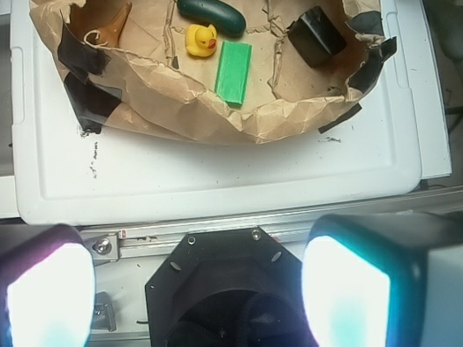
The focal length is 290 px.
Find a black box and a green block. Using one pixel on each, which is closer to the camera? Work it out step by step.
Black box: pixel (318, 35), depth ~ 25.3 cm
Green block: pixel (233, 71), depth ~ 28.6 cm
Compare the depths: 25.3 < 28.6
Closer: black box
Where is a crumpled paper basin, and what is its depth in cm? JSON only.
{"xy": [185, 109], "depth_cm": 18.9}
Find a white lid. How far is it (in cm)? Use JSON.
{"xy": [185, 179], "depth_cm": 28.9}
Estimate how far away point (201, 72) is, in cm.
29.7
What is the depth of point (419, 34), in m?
0.291
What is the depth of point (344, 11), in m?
0.198
